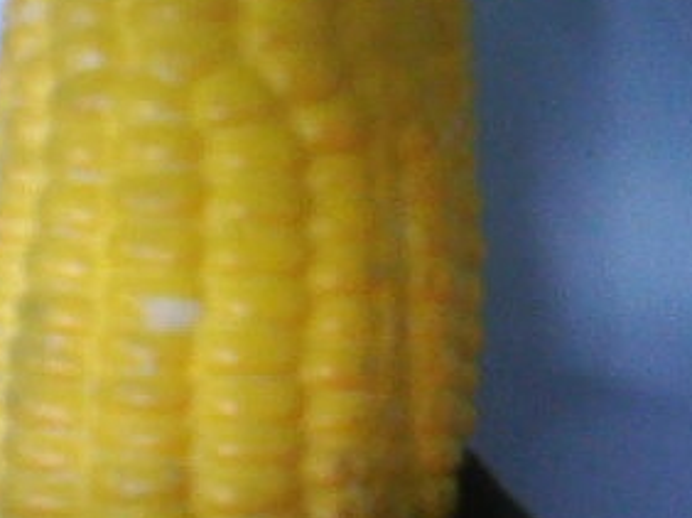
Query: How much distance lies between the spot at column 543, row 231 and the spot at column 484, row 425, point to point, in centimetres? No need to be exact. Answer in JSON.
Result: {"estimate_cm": 2}
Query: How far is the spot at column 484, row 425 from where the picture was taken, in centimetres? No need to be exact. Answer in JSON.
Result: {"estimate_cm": 14}
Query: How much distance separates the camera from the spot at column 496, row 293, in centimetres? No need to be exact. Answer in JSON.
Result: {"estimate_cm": 14}
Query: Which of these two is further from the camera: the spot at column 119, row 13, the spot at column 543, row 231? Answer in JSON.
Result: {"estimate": "spot at column 543, row 231"}
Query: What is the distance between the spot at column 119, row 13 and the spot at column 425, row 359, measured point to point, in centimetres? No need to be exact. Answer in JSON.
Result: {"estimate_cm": 4}
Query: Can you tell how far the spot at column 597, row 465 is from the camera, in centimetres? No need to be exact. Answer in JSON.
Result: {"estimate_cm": 14}
